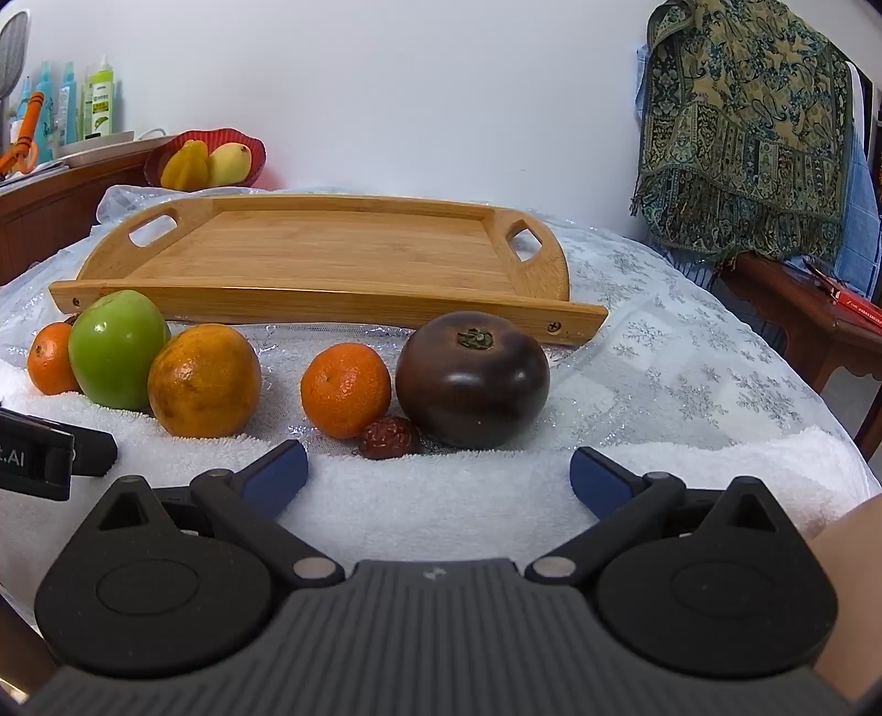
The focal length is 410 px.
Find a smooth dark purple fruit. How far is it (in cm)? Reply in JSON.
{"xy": [473, 379], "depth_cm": 14.9}
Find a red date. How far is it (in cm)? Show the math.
Position in the image: (390, 436)
Opposite edges: (360, 441), (417, 433)
Size in pixels = √((417 - 360)² + (441 - 433)²) = 58 px
True size ≈ 2.2 cm
Distance = focal length · true size / size in pixels = 410 · 2.2 / 58 = 15.6 cm
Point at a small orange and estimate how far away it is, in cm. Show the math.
Position in the image: (347, 384)
Opposite edges: (308, 417), (382, 360)
Size in pixels = √((382 - 308)² + (417 - 360)²) = 93 px
True size ≈ 3.8 cm
Distance = focal length · true size / size in pixels = 410 · 3.8 / 93 = 16.8 cm
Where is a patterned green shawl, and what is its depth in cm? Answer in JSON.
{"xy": [745, 142], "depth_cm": 53.7}
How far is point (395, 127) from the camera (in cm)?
66.9
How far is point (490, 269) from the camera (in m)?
0.305
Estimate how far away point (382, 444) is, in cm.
15.1
